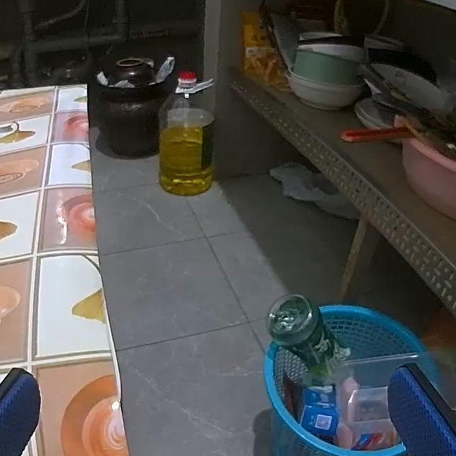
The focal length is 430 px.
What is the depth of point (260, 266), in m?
1.03
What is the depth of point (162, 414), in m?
0.73
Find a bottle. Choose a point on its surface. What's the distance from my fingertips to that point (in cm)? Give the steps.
Where the fingertips would meet: pixel (220, 375), depth ≈ 12.9 cm
Bottle: pixel (186, 114), depth ≈ 115.0 cm
Forward = object depth - fingertip depth = 115.0 - 12.9 = 102.1 cm
Right of the fingertips ≈ -8.4 cm
Down from the fingertips ≈ -42.7 cm
Straight-line distance = √(forward² + right² + down²) = √(102.1² + (-8.4)² + (-42.7)²) = 111.0 cm
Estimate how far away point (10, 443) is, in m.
0.09
